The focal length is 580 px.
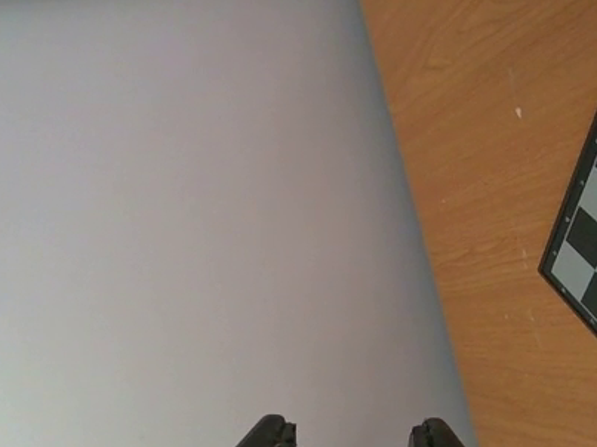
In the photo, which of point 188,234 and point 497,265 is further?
point 188,234

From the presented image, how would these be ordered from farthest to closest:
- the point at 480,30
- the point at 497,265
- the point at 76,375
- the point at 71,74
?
the point at 71,74 > the point at 76,375 > the point at 497,265 > the point at 480,30

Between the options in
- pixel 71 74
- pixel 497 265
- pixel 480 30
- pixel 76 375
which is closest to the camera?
pixel 480 30

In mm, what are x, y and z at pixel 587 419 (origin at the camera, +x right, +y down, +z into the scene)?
(227, 155, 431)

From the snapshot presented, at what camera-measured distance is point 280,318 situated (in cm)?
65.4

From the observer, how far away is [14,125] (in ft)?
2.083

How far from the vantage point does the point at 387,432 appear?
655 millimetres

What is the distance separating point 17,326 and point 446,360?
471mm

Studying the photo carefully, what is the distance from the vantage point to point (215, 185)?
2.178ft

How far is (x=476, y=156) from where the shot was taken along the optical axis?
506mm

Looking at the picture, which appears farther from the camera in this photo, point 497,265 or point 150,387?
point 150,387

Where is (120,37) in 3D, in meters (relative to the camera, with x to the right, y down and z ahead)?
(-0.196, -0.206, 0.669)

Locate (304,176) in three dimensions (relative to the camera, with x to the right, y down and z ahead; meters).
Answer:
(0.008, -0.054, 0.684)

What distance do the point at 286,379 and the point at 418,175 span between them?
269 millimetres

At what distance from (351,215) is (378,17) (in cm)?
22.3

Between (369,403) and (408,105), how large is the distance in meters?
0.337

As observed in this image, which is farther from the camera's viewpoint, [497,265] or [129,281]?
[129,281]

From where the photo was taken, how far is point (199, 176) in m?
0.662

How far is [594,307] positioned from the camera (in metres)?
0.375

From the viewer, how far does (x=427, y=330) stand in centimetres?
68.0

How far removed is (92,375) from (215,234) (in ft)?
0.633

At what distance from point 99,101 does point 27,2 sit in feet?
0.429

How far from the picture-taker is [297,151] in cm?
68.6
